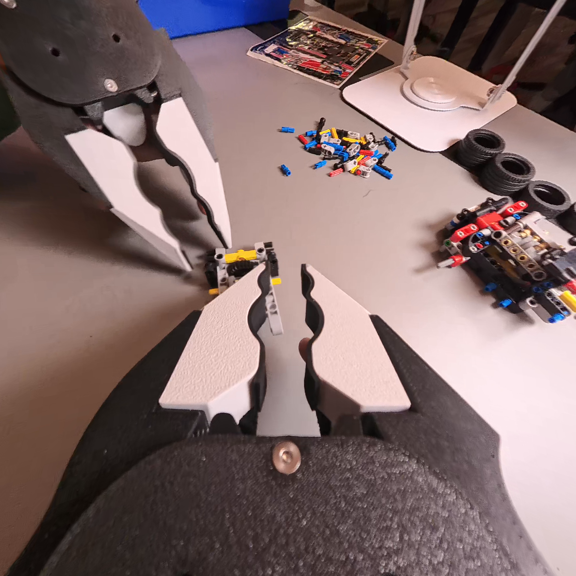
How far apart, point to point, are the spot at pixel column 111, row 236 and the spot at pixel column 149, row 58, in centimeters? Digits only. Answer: 14.0
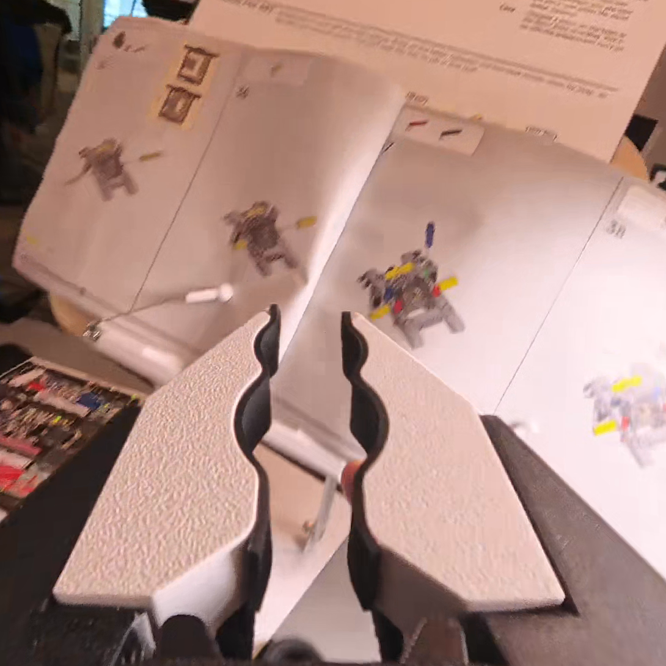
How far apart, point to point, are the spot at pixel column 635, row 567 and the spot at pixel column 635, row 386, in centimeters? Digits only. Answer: 21.8
